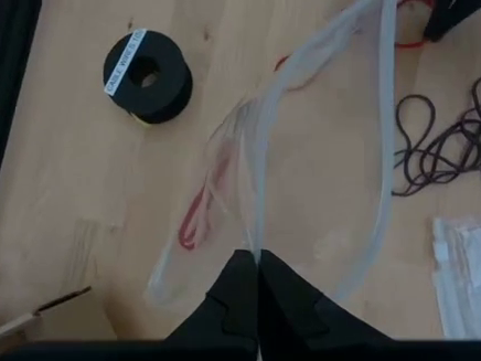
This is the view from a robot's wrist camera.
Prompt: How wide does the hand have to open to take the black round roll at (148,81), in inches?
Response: 2.9 in.

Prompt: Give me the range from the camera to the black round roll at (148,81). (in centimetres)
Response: 29.5 cm.

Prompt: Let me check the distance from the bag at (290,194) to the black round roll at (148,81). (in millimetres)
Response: 152 mm.

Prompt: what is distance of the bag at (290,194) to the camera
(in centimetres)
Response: 30.6 cm.

